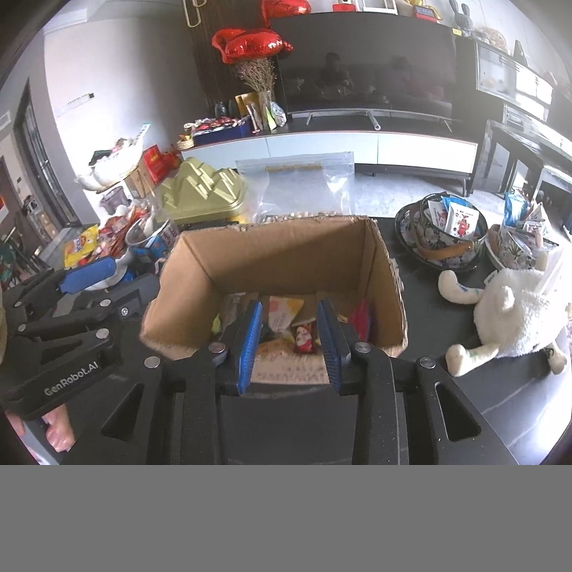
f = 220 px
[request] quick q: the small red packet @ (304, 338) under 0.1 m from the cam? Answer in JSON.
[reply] {"estimate": false}
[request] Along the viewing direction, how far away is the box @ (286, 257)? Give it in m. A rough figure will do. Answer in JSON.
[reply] {"estimate_m": 0.28}
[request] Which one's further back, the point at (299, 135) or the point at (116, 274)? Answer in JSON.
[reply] {"estimate": "point at (299, 135)"}
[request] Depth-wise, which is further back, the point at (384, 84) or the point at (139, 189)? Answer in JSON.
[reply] {"estimate": "point at (139, 189)"}
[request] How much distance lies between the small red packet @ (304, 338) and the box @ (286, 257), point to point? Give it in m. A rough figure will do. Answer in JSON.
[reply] {"estimate_m": 0.11}
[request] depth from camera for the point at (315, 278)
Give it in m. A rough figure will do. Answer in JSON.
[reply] {"estimate_m": 0.31}
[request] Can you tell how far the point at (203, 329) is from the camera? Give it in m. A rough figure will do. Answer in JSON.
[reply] {"estimate_m": 0.28}
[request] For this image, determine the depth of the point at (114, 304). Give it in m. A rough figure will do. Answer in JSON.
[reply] {"estimate_m": 0.09}
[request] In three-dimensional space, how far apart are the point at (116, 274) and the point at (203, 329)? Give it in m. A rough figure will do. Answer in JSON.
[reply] {"estimate_m": 0.19}
